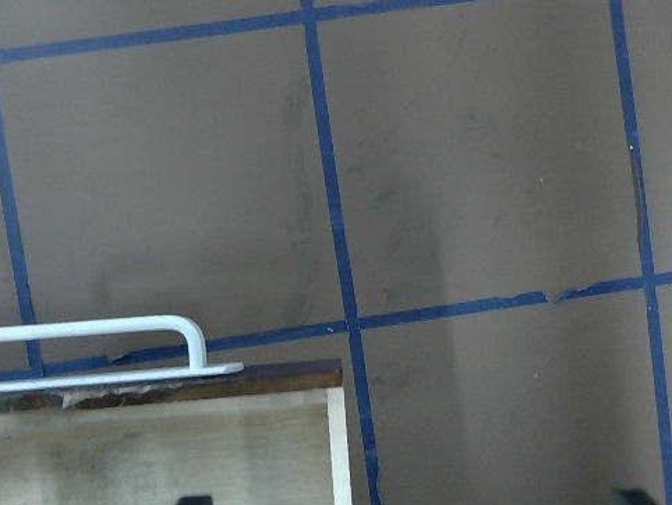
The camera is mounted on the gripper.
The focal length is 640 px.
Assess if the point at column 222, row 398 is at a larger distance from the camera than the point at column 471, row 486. No
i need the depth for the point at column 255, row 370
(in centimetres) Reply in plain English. Looking through the camera, the point at column 255, row 370 is about 34.7cm away.
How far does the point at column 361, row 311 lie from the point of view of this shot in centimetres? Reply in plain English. Relative to the camera, the point at column 361, row 311 sits at a depth of 50.4cm.
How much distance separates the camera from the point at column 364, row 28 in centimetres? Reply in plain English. The distance between the camera and the point at column 364, row 28 comes out to 49.6cm.
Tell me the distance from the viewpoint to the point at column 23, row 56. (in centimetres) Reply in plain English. The distance between the lens and the point at column 23, row 56 is 49.6cm.
